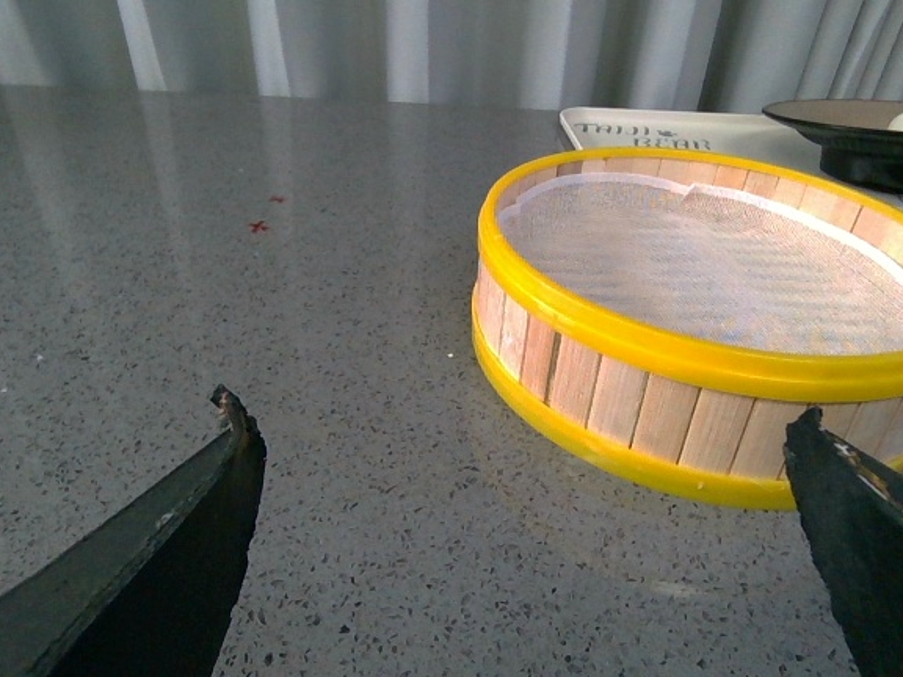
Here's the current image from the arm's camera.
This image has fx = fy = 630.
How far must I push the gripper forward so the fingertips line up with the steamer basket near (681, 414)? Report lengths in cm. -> 9.4 cm
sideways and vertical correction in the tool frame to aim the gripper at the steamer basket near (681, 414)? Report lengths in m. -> 0.068 m right; 0.072 m down
